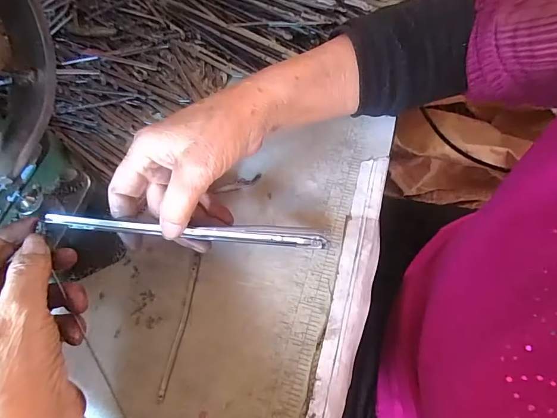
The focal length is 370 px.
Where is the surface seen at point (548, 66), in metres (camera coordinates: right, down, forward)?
(0.177, -0.093, 0.243)

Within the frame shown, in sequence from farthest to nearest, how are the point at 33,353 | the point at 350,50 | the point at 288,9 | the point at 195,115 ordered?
the point at 288,9 > the point at 350,50 > the point at 195,115 > the point at 33,353

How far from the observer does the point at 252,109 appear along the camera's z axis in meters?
0.24

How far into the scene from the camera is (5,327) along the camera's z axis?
17.3cm

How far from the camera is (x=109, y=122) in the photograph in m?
0.34

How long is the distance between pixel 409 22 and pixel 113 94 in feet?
0.88

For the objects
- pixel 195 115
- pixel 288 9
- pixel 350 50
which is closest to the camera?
pixel 195 115

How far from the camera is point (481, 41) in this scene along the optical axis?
27.6 centimetres

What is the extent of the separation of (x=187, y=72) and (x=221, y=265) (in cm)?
20.1

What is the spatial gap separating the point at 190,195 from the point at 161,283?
0.283 feet

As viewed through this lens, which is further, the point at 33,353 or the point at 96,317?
the point at 96,317

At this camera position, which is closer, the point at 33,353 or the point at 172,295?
the point at 33,353

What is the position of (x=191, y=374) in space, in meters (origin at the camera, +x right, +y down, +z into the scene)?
(-0.058, 0.109, 0.245)

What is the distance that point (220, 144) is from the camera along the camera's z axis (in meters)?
0.23

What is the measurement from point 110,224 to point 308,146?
0.17 meters

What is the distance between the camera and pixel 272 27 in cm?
35.4

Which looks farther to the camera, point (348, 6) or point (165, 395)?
point (348, 6)

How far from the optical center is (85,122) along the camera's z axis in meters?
0.33

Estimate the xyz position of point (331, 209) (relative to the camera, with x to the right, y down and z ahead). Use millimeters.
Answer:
(42, 1, 293)

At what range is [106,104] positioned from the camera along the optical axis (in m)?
0.34

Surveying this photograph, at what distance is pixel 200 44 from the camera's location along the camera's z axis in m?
0.37

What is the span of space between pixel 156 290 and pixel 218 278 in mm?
47

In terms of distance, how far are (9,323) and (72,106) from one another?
22.8 cm
